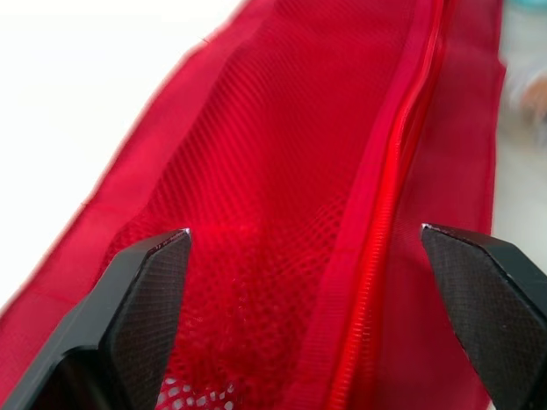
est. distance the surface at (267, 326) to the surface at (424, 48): 14 cm
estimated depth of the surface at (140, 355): 7 cm
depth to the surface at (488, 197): 14 cm
